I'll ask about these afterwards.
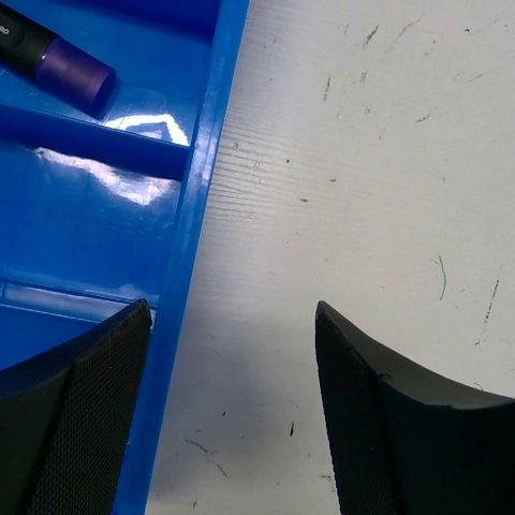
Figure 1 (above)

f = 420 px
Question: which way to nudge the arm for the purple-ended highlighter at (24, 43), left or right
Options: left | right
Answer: left

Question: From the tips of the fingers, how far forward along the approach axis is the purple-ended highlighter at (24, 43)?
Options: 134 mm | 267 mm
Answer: 134 mm

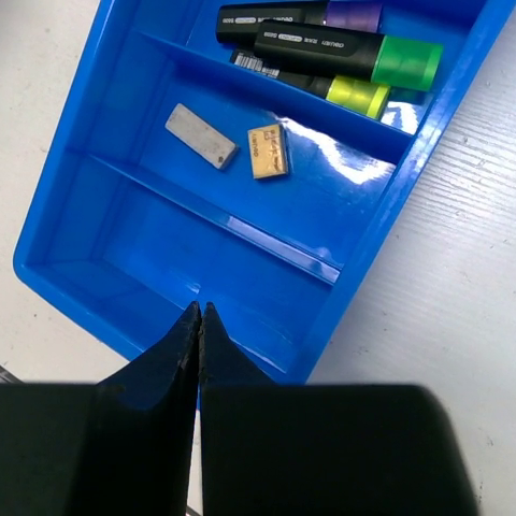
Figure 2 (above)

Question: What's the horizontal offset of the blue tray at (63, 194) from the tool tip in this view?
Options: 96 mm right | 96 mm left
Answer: 96 mm left

